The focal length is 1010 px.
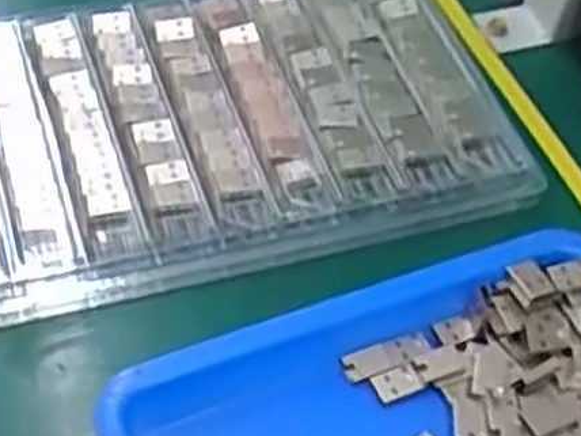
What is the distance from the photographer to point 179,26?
1.613 feet

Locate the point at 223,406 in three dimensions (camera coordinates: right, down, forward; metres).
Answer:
(-0.025, 0.071, 0.377)

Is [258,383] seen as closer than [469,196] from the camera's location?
Yes

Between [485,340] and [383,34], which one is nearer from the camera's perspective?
[485,340]

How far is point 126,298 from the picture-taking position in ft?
1.343

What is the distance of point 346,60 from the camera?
488 millimetres

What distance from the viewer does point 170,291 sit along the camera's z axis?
1.358ft

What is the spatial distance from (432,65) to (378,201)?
85 millimetres

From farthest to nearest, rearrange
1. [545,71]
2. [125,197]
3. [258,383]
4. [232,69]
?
1. [545,71]
2. [232,69]
3. [125,197]
4. [258,383]

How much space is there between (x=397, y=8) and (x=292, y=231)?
148mm

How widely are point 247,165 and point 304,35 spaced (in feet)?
0.285

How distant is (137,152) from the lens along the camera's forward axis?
1.446 feet

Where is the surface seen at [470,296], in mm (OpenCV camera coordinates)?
(72, 32, 411)

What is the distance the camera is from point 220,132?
45.2 centimetres

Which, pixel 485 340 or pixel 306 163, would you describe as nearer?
pixel 485 340

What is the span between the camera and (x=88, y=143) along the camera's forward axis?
0.443m

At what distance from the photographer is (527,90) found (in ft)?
1.747

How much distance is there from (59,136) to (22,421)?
135mm

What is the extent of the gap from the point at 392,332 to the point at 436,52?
0.158 meters

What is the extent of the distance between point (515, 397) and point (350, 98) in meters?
0.160

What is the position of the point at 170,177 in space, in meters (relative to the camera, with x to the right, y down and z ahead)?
(-0.052, -0.018, 0.436)

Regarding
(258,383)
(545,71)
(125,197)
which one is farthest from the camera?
(545,71)

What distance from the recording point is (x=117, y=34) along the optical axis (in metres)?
0.484
